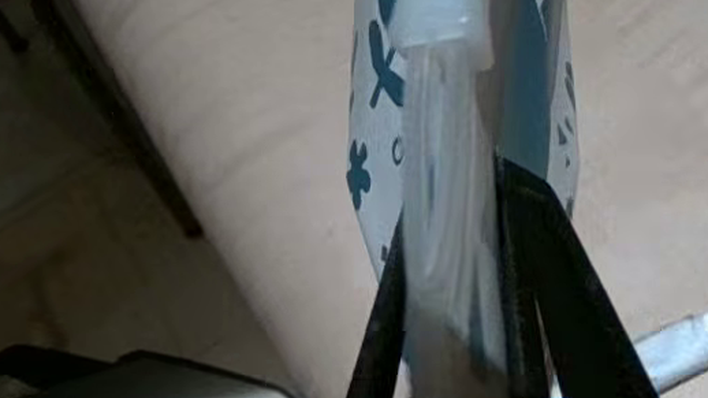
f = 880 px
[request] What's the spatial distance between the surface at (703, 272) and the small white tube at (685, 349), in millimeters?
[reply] 25 mm.
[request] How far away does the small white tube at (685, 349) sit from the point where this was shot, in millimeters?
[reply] 203 mm.
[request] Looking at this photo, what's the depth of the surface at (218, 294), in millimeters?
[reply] 1071 mm.
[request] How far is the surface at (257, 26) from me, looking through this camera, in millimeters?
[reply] 273 mm.
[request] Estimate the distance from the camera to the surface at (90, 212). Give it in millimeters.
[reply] 1158 mm.
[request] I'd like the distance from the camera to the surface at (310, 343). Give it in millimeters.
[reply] 239 mm.
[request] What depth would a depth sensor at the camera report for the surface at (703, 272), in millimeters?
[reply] 218 mm.
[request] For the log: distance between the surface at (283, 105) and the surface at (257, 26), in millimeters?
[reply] 30 mm.
